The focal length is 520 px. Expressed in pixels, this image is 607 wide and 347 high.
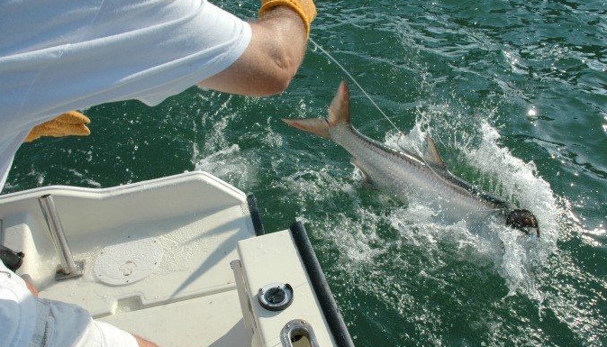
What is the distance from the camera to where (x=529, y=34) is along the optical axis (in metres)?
6.66

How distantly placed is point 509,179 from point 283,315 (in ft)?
10.3

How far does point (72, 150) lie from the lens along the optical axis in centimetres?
469

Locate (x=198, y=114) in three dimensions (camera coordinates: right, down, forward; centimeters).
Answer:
(-102, -57, 507)

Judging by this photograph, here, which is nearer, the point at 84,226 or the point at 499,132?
the point at 84,226

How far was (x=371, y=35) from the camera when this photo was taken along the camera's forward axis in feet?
20.9

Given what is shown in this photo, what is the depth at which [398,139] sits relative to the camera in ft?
16.0

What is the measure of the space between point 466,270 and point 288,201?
142 centimetres

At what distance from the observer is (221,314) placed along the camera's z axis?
8.20 feet

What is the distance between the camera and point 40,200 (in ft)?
8.12

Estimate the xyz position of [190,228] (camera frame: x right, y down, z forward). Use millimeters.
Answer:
(-652, 317, 3004)

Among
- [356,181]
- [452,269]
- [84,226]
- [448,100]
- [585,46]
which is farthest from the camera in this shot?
[585,46]

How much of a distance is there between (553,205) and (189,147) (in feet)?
10.3

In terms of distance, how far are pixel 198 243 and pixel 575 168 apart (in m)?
3.48

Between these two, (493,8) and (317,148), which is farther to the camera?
(493,8)

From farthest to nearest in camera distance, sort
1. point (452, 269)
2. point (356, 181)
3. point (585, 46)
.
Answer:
point (585, 46)
point (356, 181)
point (452, 269)

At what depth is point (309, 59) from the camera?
19.4 feet

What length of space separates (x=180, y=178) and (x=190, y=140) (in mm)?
1807

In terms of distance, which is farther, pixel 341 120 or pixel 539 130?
pixel 539 130

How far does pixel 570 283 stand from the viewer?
141 inches

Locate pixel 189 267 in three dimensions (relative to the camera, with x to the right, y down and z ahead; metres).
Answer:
(-0.61, 0.50, 2.79)

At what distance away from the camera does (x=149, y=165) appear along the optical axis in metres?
4.52

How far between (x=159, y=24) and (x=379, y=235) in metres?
2.95
